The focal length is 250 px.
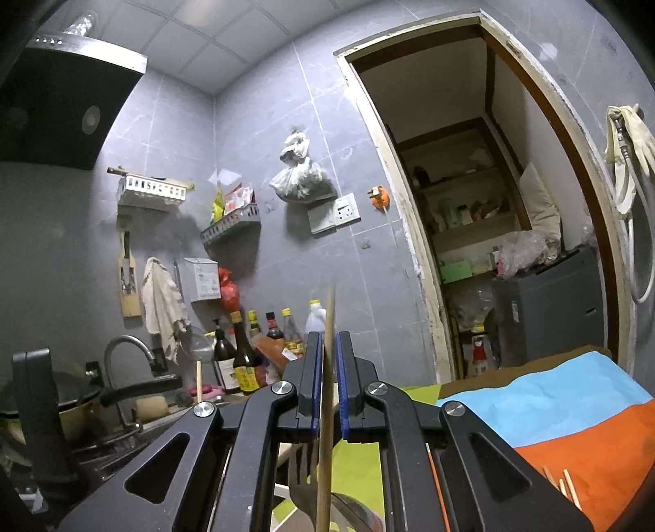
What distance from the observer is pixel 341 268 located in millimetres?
784

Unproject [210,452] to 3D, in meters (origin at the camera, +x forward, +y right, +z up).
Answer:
(0.053, -0.033, -0.052)

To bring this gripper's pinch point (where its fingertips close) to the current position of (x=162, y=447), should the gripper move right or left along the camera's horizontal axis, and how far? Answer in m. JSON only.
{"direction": "left", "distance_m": 0.048}

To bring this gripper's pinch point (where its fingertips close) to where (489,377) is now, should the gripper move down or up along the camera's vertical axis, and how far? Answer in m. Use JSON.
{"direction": "down", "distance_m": 0.167}

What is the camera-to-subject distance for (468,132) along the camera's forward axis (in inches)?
63.65

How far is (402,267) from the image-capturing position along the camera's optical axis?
70.0 cm

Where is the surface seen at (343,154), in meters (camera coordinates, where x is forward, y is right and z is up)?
(0.776, 0.061, 0.396)

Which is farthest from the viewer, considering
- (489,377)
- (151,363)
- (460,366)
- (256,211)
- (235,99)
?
(460,366)

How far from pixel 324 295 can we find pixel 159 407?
63.7cm

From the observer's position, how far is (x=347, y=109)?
2.512 ft

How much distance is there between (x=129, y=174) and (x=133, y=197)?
8.4cm

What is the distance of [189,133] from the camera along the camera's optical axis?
38.08 inches

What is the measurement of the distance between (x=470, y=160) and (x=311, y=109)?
4.933ft

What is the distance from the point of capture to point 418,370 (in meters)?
0.67

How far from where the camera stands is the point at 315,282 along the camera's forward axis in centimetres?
82.7

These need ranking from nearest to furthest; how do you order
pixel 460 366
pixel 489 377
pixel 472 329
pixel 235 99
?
pixel 489 377 → pixel 235 99 → pixel 460 366 → pixel 472 329

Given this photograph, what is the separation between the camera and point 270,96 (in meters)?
0.93

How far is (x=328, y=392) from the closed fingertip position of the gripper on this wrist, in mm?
29

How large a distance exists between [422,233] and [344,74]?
27.93 inches

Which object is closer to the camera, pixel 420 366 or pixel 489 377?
pixel 489 377

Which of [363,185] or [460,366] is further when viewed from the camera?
[460,366]

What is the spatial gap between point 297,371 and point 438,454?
0.06 metres

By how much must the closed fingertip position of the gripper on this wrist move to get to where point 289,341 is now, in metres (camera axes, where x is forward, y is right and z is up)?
(0.699, -0.123, -0.195)

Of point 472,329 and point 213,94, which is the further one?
point 472,329

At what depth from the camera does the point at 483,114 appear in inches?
56.32

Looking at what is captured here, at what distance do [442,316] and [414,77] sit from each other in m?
1.63

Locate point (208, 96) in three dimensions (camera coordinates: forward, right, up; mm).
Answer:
(1115, -696, 1059)
